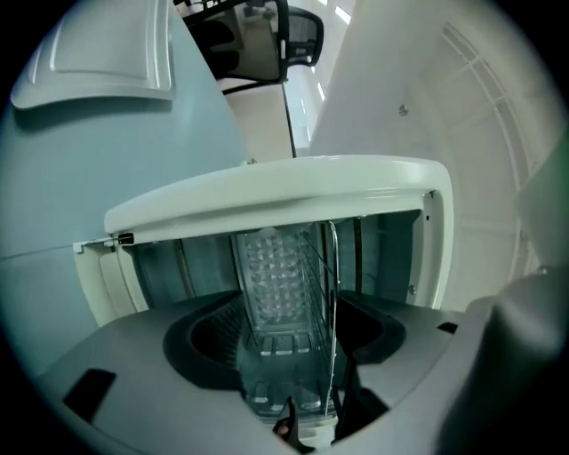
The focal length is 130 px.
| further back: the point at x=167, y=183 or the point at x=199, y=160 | The point at x=199, y=160. |
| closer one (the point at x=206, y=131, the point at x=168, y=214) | The point at x=168, y=214. |
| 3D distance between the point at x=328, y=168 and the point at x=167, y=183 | 20.5cm. |
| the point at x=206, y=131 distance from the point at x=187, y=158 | 12.4cm. |
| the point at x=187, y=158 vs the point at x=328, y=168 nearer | The point at x=328, y=168. |
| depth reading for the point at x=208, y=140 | 26.1cm. |
